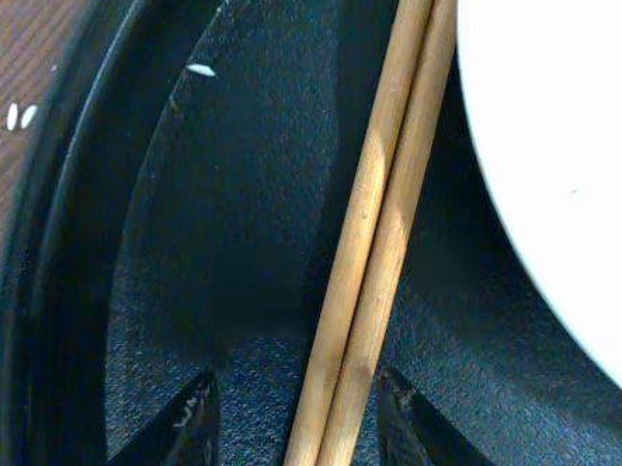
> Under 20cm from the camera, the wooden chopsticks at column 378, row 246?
yes
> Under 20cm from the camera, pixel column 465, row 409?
yes
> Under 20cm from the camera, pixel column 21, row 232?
yes
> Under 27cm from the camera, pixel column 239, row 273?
yes
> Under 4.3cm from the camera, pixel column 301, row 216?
no
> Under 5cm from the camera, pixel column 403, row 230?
no
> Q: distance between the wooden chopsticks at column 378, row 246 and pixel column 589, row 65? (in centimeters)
6.2cm
